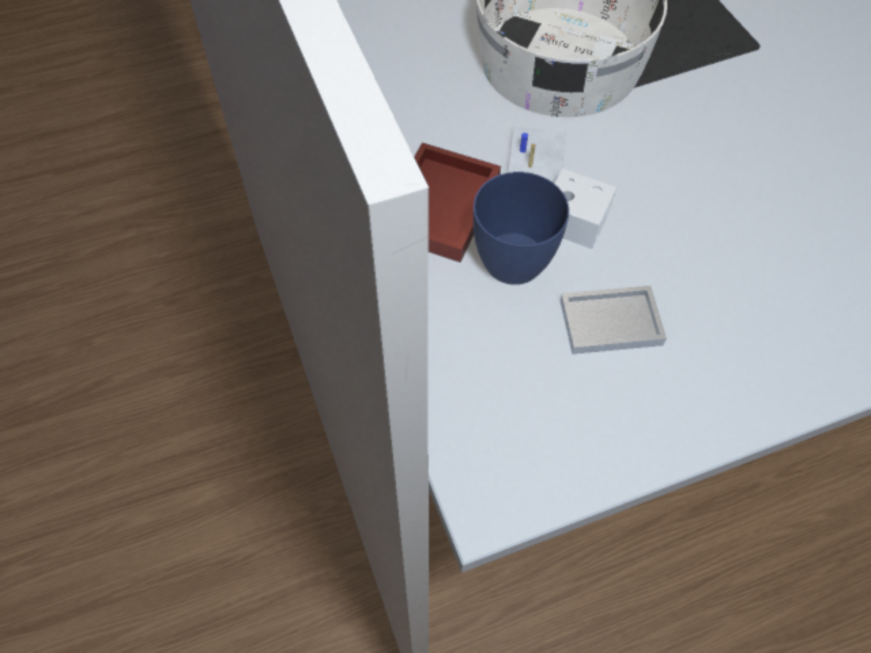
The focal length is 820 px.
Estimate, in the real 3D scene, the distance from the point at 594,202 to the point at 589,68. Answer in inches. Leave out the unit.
7
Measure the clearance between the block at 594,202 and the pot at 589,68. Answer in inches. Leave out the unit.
5
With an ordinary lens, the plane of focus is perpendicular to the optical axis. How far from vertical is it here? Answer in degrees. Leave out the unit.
59
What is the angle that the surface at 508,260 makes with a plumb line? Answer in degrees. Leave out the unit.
5
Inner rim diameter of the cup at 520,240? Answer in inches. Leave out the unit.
4
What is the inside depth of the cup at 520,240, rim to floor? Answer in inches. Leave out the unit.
3
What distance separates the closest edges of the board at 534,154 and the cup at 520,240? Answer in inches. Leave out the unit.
3
